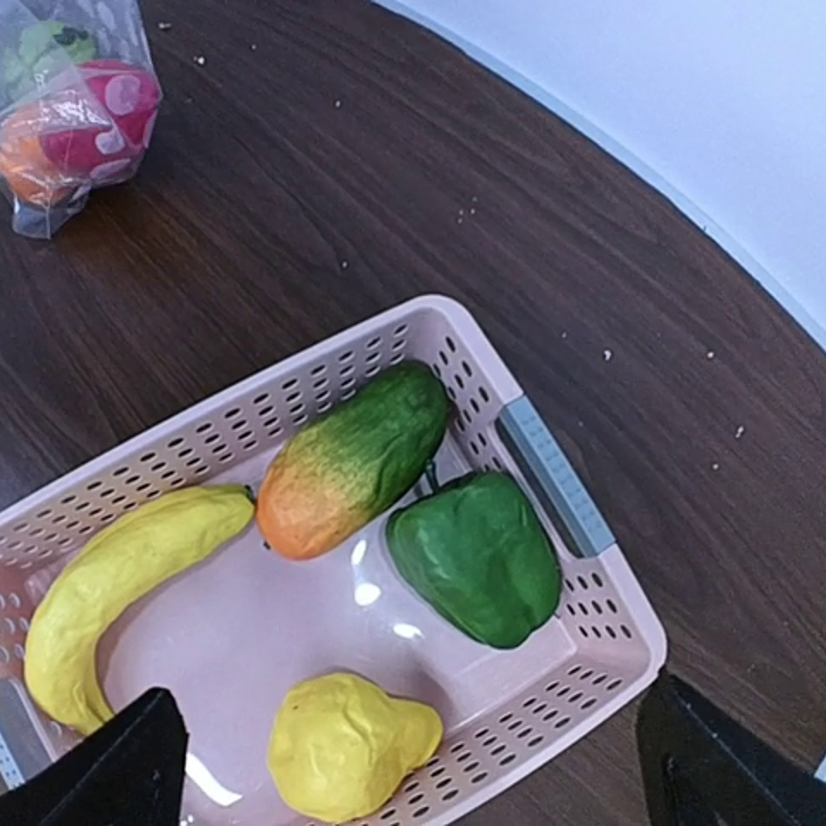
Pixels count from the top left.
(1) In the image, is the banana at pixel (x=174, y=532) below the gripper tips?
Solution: No
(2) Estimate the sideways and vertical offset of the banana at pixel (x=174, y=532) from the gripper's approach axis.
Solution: Left: 10.5cm, down: 6.3cm
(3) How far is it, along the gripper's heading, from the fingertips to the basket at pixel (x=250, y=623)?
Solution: 15.9cm
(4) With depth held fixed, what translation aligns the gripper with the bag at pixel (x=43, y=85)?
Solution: Left: 22.1cm, up: 15.9cm
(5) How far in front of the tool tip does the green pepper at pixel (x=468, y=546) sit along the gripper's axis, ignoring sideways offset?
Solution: 14.4cm
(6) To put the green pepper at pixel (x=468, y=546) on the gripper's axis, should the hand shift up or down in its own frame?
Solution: Down
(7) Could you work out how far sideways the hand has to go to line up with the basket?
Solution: Left: 8.4cm
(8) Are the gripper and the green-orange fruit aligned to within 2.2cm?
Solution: No
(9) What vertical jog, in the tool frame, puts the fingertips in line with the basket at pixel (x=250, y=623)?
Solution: Down: 13.5cm
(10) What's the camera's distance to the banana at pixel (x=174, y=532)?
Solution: 24.7cm
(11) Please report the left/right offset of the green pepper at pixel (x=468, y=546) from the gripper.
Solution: Right: 2.7cm
